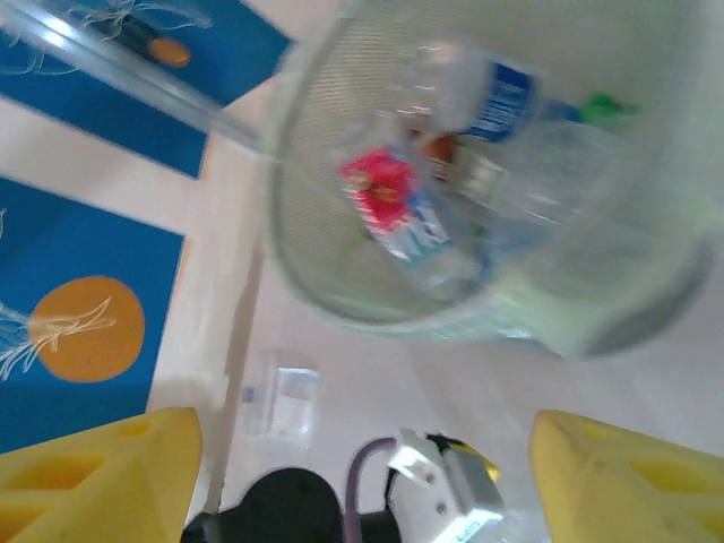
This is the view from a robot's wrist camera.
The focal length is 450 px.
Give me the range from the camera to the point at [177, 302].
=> 77.9 cm
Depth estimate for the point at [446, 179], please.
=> 33.9 cm
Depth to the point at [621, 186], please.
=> 15.7 cm
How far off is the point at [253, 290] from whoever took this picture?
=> 84.3 cm
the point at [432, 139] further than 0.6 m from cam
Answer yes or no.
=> no
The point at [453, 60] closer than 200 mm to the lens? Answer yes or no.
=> no
